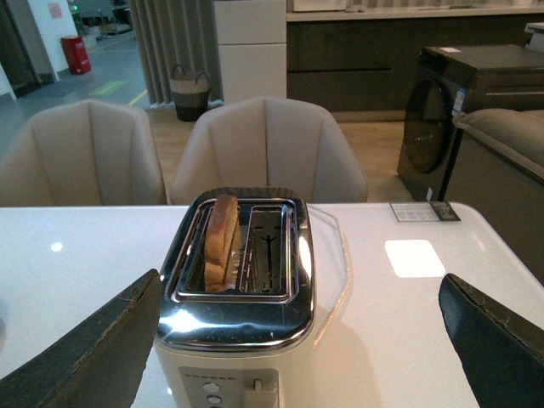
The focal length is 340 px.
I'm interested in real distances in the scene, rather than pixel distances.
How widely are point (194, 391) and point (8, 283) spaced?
491 millimetres

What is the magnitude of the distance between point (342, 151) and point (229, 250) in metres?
0.60

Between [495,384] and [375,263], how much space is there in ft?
1.84

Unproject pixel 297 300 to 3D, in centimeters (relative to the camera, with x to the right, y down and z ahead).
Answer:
(2.3, 8.2, 30.2)

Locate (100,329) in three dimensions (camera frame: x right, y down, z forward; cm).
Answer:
(-3.7, 2.6, 7.3)

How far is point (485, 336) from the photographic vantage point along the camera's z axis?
0.08 metres

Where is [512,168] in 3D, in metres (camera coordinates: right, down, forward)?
(0.936, -0.153, 1.303)

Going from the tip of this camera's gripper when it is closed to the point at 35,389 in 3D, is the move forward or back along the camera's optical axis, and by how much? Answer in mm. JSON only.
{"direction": "back", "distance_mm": 42}

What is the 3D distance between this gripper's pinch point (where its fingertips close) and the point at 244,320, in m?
0.20

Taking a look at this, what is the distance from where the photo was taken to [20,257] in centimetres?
65.5

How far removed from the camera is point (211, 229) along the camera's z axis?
34.0 cm

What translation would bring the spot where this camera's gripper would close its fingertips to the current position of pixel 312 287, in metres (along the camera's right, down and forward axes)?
(0.030, 0.052, 0.217)

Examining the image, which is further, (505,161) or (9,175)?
(505,161)

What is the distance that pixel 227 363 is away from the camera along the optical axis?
27.9 centimetres

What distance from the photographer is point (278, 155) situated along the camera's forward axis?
93.6 cm

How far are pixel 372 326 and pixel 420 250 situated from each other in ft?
0.72

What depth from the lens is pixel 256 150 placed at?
933mm

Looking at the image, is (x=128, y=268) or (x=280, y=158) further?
(x=280, y=158)

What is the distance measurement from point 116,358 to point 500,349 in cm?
8.7

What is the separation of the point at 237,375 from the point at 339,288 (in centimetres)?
31.3

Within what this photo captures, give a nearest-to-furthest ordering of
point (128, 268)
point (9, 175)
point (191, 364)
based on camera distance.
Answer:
point (191, 364)
point (128, 268)
point (9, 175)

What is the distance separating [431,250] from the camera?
64.9cm

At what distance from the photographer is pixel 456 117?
159.4 centimetres

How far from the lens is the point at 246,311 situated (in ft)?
0.96

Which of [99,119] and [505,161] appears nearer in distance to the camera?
[99,119]

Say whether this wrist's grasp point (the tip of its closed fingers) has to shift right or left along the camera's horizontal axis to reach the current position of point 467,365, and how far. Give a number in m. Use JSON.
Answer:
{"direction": "right", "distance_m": 0.043}

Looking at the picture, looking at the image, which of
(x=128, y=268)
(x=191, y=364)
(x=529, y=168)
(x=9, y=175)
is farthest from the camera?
(x=529, y=168)
